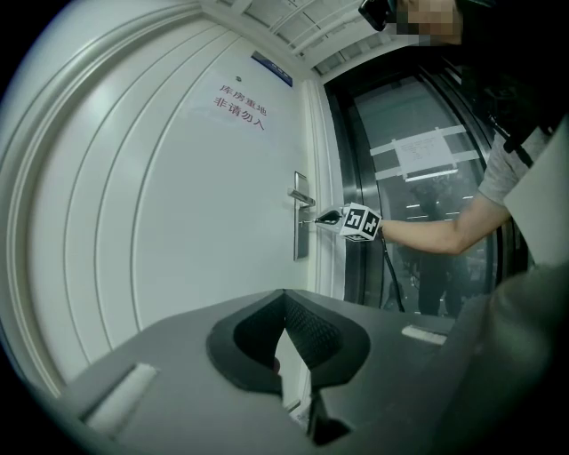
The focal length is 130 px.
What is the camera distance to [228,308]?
72 mm

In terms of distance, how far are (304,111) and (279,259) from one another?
2.465 ft

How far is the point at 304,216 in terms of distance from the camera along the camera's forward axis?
485 mm

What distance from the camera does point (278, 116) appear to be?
444mm

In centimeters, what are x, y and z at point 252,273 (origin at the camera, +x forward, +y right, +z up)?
(33.8, -8.0, -12.3)

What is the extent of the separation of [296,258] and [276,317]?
1.173ft

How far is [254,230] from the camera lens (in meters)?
0.351

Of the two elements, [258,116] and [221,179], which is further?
[258,116]

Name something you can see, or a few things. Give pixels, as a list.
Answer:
- paper notice [425,153]
- slatted ceiling [293,19]

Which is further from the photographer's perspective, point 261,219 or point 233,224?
point 261,219

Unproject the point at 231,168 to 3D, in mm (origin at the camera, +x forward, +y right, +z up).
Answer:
(314, -132, 149)

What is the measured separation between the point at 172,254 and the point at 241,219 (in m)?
0.173

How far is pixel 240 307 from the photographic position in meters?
0.076

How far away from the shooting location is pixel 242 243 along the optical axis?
0.324 metres

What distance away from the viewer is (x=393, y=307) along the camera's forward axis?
0.543m

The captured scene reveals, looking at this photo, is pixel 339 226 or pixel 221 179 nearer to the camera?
pixel 221 179

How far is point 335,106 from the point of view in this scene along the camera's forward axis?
2.531 ft

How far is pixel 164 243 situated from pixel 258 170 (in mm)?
298
